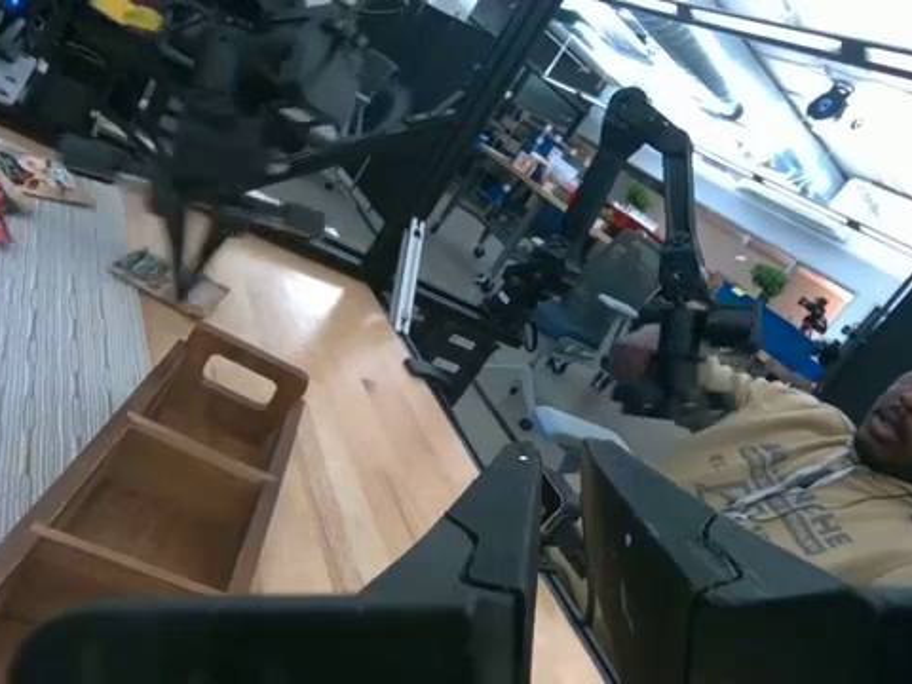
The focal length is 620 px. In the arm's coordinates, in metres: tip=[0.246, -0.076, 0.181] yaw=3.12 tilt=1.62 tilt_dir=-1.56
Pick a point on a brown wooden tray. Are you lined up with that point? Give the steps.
Brown wooden tray: pixel (143, 525)
Going straight down, the gripper lands: below the image
Gap right in the image ≈ -0.085 m
Gap up in the image ≈ 0.146 m
Image right, in the arm's axes = (cos(yaw), sin(yaw)) = (cos(3.12), sin(3.12)) = (-1.000, 0.022)
Image up, in the arm's axes = (-sin(yaw), cos(yaw)) = (-0.022, -1.000)
Move = gap right × image right + gap up × image up = -0.085 × (-1.000, 0.022) + 0.146 × (-0.022, -1.000) = (0.082, -0.148) m
New position = tip + move = (0.246, -0.076) + (0.082, -0.148) = (0.328, -0.224) m
Length of the move = √(0.082² + (-0.148)²) = 0.169 m
Lined up (within 0.02 m)? 0.169 ≥ 0.02, so no
